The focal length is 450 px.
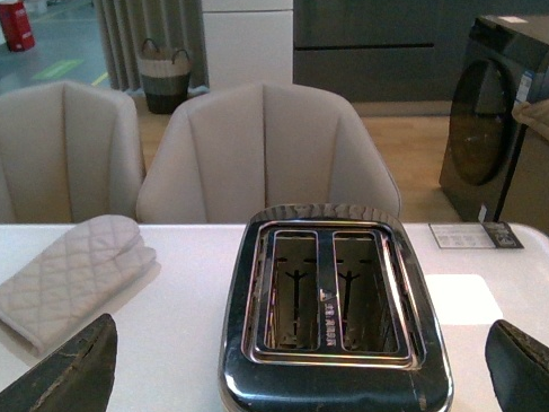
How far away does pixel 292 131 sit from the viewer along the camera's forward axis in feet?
3.041

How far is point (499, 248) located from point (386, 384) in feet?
1.758

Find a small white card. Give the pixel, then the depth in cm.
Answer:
[475,235], 75.2 cm

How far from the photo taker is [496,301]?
618 millimetres

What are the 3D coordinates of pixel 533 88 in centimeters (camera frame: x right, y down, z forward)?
(92.2, -41.6, 163.3)

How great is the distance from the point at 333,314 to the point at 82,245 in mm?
483

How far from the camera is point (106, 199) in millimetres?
952

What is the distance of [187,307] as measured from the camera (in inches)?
23.91

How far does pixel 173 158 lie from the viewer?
2.836 feet

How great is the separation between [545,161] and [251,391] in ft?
5.273

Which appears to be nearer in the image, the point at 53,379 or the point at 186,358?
the point at 53,379

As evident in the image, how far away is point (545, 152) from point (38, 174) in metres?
1.546

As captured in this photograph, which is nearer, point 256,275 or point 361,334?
point 256,275

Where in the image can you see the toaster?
(334, 351)

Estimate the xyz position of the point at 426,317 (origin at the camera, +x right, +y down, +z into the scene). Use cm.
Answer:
(11.1, 8.2, 32.6)

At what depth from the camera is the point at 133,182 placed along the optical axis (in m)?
0.878

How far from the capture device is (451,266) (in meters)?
0.685

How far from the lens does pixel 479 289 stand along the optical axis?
640 millimetres

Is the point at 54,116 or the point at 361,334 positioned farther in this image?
the point at 54,116
